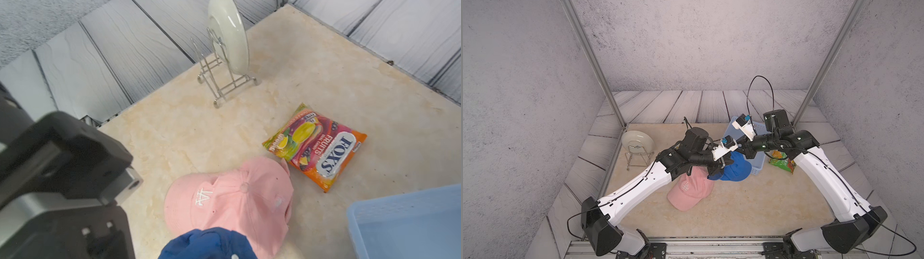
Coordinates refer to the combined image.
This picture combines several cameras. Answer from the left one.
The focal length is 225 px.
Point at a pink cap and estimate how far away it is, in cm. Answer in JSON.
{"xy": [228, 199], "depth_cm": 36.8}
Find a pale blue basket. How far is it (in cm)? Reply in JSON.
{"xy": [455, 248], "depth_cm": 32.2}
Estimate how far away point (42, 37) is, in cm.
52.7
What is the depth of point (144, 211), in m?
0.496
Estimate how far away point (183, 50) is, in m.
0.704
